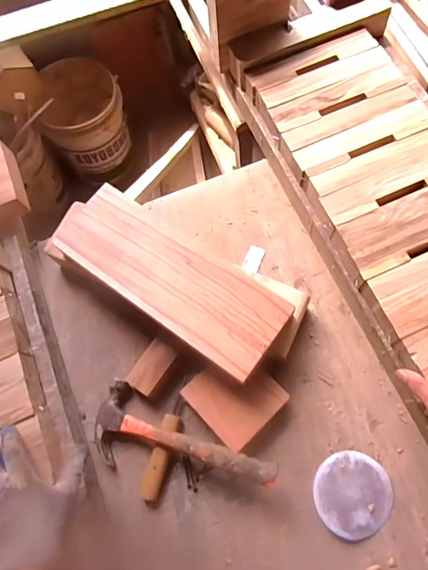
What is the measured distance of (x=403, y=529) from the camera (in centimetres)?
56.6

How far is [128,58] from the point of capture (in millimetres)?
1440

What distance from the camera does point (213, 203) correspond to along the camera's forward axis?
0.76 metres

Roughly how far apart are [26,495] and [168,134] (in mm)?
1453

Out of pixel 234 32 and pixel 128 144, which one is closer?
pixel 234 32

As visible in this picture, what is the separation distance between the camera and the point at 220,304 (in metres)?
0.59

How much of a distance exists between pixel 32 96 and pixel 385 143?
3.551 ft

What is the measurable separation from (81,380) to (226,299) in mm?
297

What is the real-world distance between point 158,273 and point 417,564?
22.24 inches

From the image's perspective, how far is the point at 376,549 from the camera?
557 mm

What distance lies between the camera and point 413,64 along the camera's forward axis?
847 millimetres

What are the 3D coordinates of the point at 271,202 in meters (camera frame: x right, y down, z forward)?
(0.110, -0.155, 0.755)

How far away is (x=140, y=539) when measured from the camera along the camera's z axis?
591 mm

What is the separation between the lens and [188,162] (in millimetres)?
1609

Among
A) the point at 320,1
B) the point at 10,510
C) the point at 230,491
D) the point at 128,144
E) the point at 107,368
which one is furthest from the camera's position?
the point at 128,144

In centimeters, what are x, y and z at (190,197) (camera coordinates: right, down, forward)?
(-4.3, -16.7, 77.0)

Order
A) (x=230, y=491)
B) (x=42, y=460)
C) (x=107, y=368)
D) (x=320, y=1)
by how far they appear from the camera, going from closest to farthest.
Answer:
(x=42, y=460), (x=230, y=491), (x=107, y=368), (x=320, y=1)

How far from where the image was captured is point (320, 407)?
62.8cm

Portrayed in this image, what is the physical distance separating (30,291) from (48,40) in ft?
3.14

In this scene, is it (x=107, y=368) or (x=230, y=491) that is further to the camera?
(x=107, y=368)

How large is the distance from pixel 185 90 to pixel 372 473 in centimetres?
146.4

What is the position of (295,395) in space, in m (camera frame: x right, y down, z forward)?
(0.133, 0.178, 0.635)

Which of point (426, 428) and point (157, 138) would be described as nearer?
point (426, 428)
